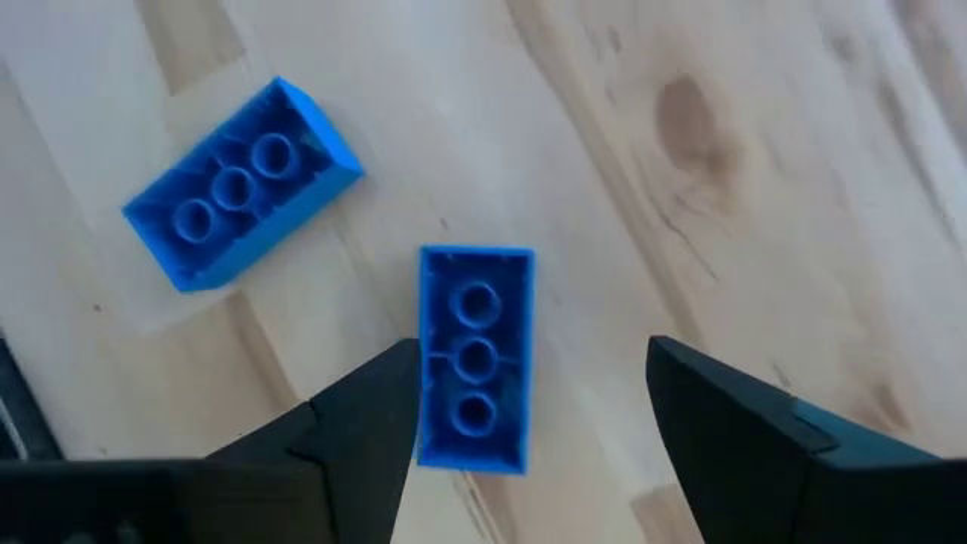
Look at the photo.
From the end effector fingertips to the blue block at (274, 165) it is 9.4 centimetres.
